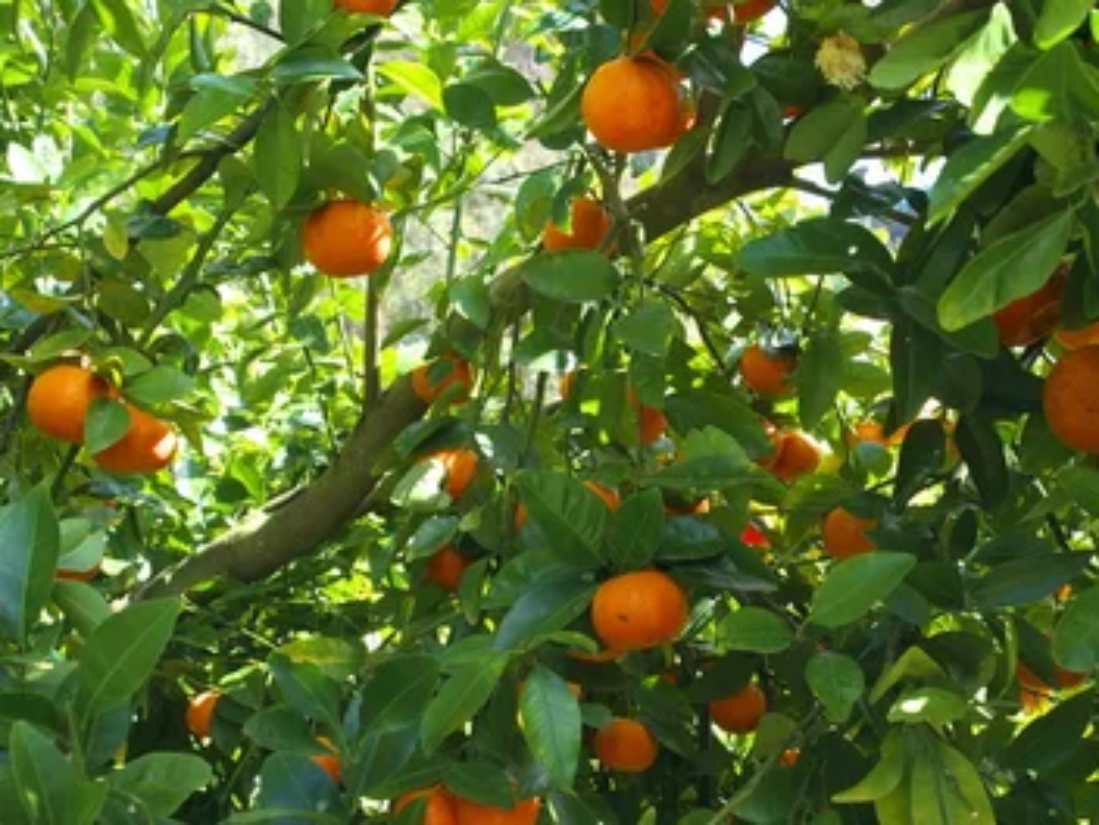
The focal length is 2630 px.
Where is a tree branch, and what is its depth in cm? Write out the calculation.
Location: (404, 407)
Edge pixels: (142, 595), (772, 157)
Size in pixels = √((772 - 142)² + (595 - 157)²) = 767 px
Physical size ≈ 53.9 cm
Distance = focal length · physical size / size in pixels = 2630 · 53.9 / 767 = 184.8 cm
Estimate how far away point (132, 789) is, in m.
1.156
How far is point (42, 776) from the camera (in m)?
1.088
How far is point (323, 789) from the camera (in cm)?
133.5
